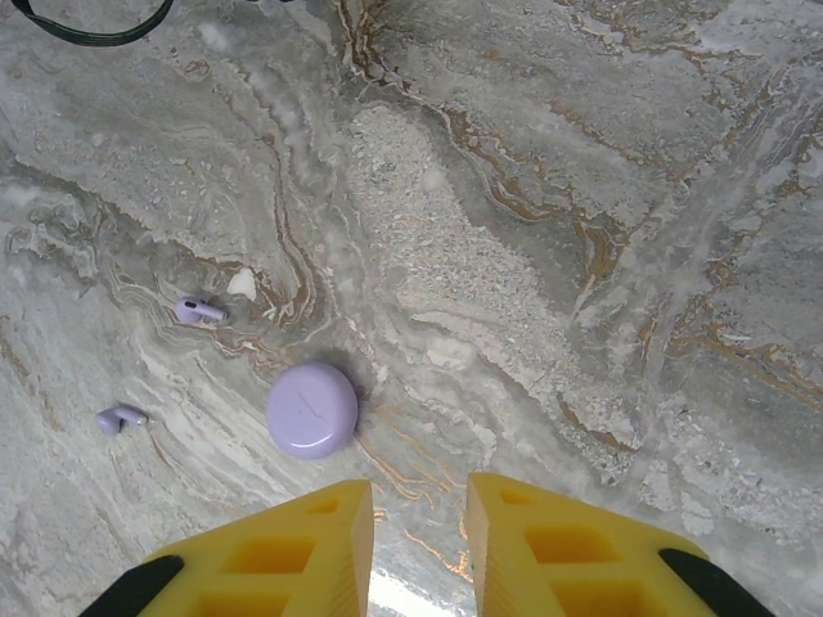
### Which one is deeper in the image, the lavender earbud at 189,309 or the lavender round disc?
The lavender earbud

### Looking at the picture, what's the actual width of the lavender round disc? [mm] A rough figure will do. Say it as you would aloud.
Forty-seven millimetres

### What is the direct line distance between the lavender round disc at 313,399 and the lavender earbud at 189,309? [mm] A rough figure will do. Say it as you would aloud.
One hundred two millimetres

